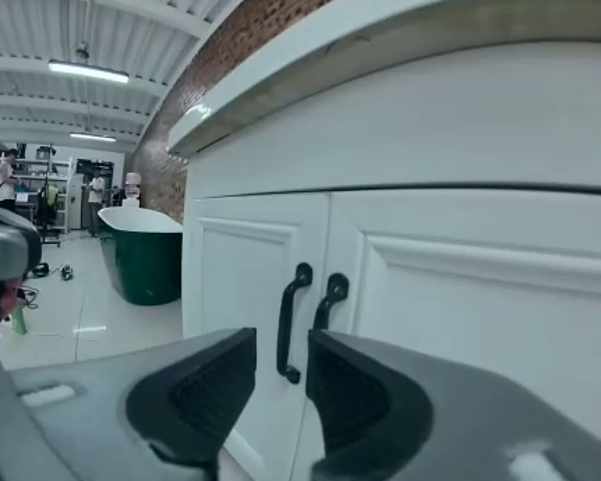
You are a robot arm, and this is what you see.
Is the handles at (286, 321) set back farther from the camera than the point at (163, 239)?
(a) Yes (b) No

b

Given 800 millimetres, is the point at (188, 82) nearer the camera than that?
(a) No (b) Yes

a

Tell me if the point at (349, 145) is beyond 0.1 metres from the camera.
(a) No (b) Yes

b

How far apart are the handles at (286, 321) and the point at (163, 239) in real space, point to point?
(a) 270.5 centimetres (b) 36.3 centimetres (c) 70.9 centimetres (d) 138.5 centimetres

d

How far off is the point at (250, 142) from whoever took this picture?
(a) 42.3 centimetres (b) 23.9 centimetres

b

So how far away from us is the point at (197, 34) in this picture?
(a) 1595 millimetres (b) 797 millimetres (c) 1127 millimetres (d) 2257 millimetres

a

